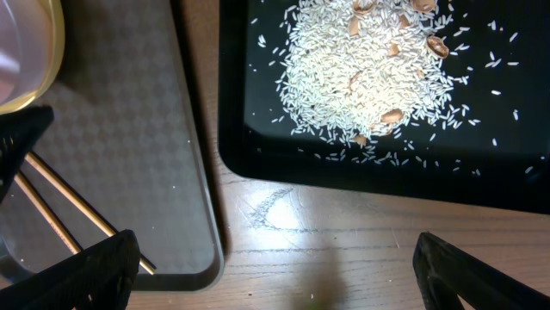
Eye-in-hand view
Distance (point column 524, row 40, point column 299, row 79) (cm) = 16.5
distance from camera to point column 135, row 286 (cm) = 32.2
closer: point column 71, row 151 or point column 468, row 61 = point column 468, row 61
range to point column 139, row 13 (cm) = 23.3
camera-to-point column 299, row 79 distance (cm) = 23.1
